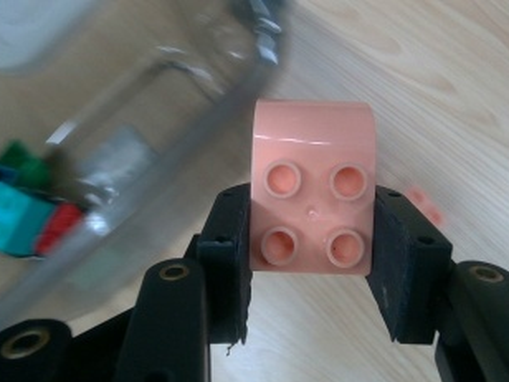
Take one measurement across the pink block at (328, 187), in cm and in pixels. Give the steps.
Actual size ≈ 3.4 cm
Endpoints: (251, 185), (373, 189)
Size in the image = √((373 − 251)² + (189 − 185)²) = 122 px
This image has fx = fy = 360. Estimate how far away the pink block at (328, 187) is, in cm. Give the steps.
Distance = focal length × actual size / size in the image = 360 × 3.4 / 122 = 10.0 cm
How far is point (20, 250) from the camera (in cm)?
20.5
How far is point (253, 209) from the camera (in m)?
0.104
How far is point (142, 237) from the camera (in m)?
0.261
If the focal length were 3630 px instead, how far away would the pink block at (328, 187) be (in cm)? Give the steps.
Distance = focal length × actual size / size in the image = 3630 × 3.4 / 122 = 101.2 cm
